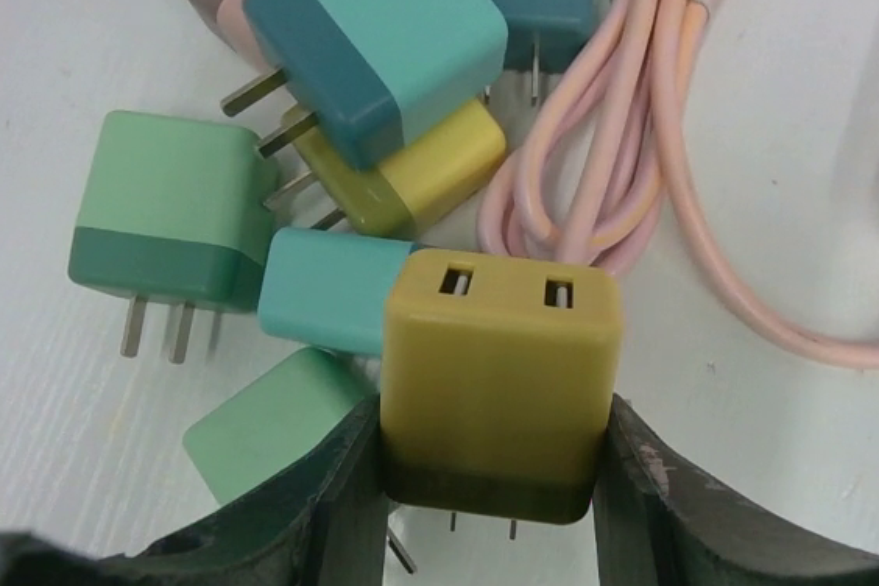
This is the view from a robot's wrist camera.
Is the yellow plug at (499, 323) at a distance of less than 9 cm from the tips of the gripper fingers? (Y/N)

Y

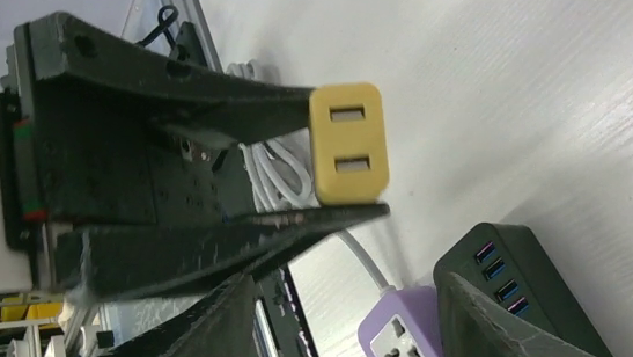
Is the black plastic power strip at (497, 257) at a distance of less than 5 cm from the tips of the gripper fingers? (Y/N)

N

